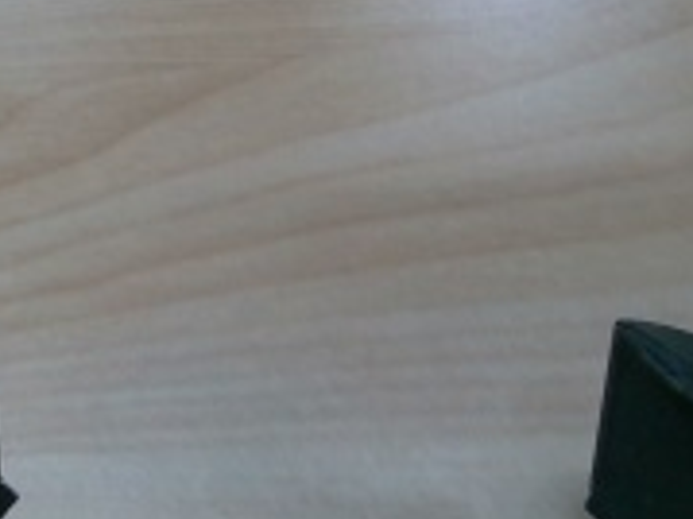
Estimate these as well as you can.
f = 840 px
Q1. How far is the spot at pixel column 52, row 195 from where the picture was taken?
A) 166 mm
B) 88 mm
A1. A

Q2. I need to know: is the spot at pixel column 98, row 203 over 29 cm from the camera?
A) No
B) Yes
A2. A

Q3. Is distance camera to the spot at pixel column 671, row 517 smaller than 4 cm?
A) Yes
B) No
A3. B

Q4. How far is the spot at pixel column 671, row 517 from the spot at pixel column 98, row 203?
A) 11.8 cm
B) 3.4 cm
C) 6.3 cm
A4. A

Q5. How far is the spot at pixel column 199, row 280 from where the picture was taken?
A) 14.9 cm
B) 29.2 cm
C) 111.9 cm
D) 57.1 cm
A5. A

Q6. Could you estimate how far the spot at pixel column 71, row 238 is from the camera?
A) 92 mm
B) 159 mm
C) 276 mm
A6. B

